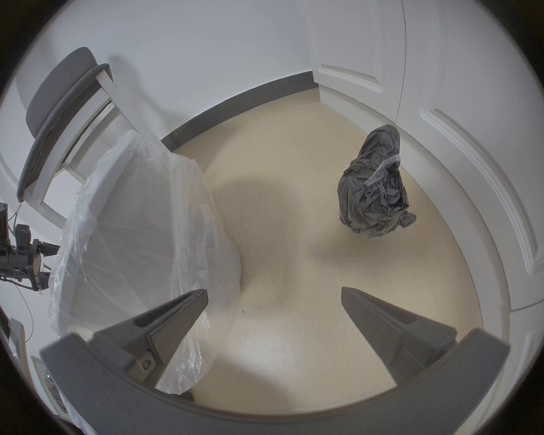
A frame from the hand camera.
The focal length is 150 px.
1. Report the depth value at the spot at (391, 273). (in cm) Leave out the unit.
18.5
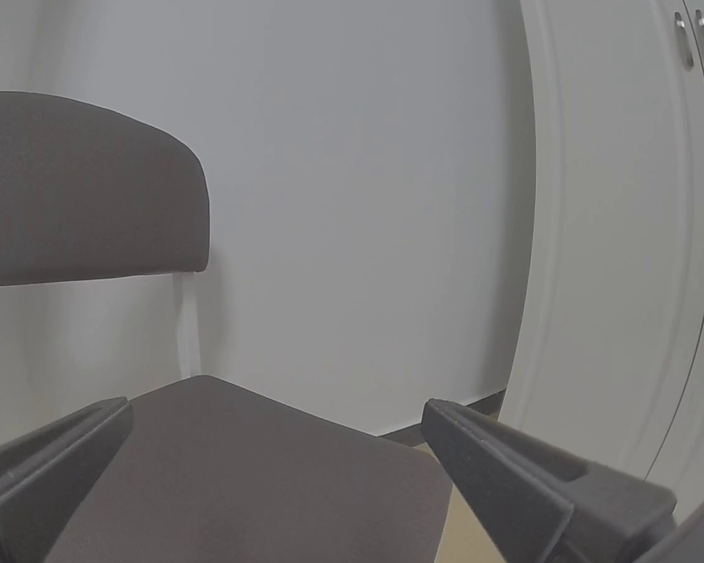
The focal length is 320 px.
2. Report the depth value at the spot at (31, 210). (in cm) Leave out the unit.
20.2
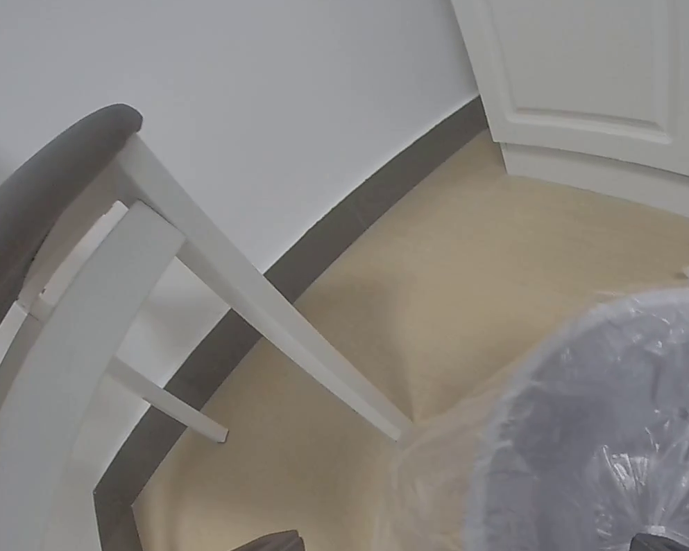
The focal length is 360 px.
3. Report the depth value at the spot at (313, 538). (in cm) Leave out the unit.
39.7
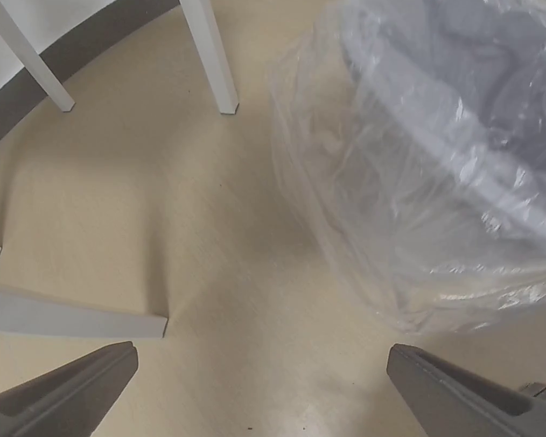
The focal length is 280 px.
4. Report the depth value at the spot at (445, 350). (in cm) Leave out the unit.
27.0
